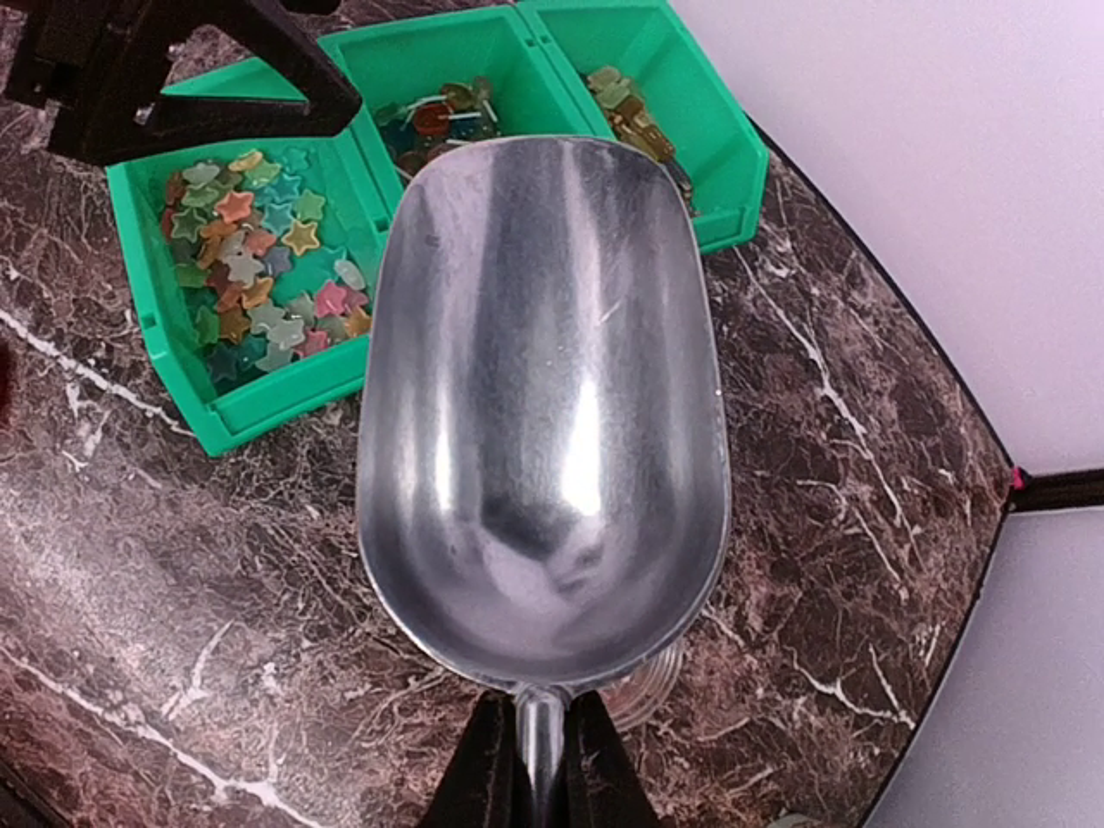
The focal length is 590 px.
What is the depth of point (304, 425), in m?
0.30
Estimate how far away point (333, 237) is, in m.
0.32
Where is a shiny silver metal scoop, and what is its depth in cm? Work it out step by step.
Position in the image: (489, 413)
Edge pixels: (359, 481), (728, 481)
Apparent size = 728 - 359 = 369 px
Real size ≈ 6.2 cm
Depth = focal length × real size / apparent size = 590 × 6.2 / 369 = 9.9 cm
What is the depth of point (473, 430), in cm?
10.1
